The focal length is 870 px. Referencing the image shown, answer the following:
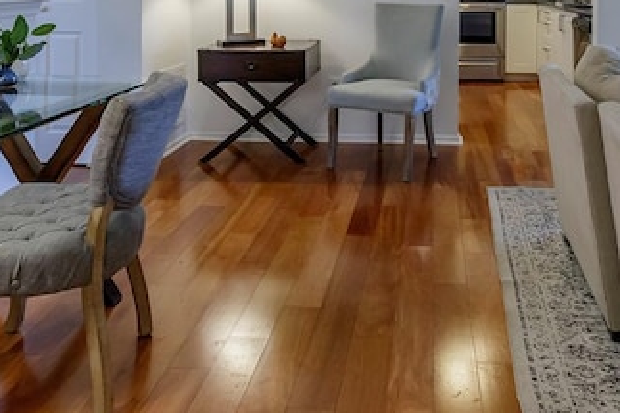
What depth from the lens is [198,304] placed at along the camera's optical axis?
9.94ft

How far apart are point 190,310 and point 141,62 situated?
2.46 m

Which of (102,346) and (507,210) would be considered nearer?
(102,346)

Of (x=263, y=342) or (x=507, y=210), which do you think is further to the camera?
(x=507, y=210)

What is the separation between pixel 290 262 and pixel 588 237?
1.21 meters

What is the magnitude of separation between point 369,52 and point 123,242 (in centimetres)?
366

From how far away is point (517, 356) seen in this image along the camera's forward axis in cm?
252

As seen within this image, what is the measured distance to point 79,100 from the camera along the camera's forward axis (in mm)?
2815

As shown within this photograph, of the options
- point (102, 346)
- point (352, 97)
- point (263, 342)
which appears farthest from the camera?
point (352, 97)

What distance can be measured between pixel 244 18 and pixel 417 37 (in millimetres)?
1216

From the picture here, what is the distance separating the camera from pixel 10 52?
2.96m

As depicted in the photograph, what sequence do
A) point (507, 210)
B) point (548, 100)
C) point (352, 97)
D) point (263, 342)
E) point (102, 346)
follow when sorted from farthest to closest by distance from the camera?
point (352, 97), point (507, 210), point (548, 100), point (263, 342), point (102, 346)

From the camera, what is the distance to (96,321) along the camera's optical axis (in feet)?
7.51

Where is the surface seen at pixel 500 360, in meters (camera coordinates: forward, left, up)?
(2.52, -0.55, -0.44)

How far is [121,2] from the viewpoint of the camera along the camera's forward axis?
500 cm

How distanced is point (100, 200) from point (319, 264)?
134 centimetres

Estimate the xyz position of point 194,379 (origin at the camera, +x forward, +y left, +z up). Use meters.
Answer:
(2.46, 0.31, -0.47)

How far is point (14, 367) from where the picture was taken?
2573 millimetres

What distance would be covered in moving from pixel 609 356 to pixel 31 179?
6.62ft

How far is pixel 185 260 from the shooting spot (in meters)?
3.50

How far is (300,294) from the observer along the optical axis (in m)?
3.10

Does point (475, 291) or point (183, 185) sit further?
point (183, 185)

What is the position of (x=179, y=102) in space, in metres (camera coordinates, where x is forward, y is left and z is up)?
(2.38, 0.35, 0.28)
